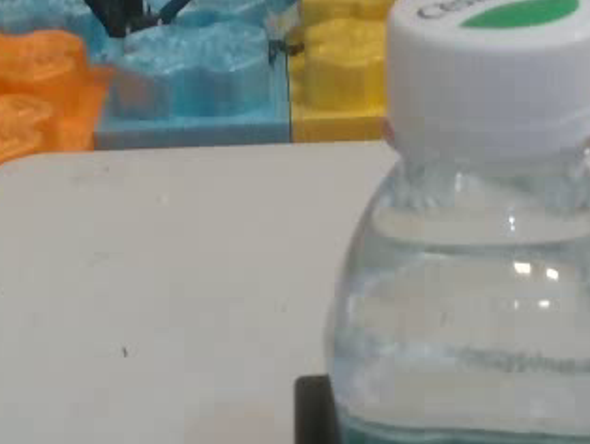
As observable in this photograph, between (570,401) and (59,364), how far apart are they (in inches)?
11.05

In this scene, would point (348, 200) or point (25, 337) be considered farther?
point (348, 200)

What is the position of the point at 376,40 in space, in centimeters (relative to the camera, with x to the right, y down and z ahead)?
(6.4, -14.3, 89.7)

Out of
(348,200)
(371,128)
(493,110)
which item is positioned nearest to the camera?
(493,110)

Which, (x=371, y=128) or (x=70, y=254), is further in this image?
(x=371, y=128)

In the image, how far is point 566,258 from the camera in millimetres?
165

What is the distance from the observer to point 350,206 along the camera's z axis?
1.695 ft

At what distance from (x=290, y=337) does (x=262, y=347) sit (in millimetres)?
12

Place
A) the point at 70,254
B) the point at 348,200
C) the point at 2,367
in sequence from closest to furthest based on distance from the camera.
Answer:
1. the point at 2,367
2. the point at 70,254
3. the point at 348,200

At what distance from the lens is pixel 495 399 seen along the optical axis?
164 millimetres

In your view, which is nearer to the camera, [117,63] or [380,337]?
[380,337]

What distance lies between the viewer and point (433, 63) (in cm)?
15.5

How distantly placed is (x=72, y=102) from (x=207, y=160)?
335 mm

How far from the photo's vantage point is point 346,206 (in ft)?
1.695

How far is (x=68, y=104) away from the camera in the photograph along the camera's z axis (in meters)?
0.860

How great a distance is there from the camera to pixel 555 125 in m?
0.155

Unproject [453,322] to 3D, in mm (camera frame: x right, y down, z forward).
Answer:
(23, 15, 165)

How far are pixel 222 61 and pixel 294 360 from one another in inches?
19.24

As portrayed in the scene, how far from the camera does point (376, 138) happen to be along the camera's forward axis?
854 millimetres

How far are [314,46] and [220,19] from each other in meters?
0.115

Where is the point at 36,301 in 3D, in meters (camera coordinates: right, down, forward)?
(-0.103, 0.032, 0.451)

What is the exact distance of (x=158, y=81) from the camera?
849mm

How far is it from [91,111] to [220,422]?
0.535 metres
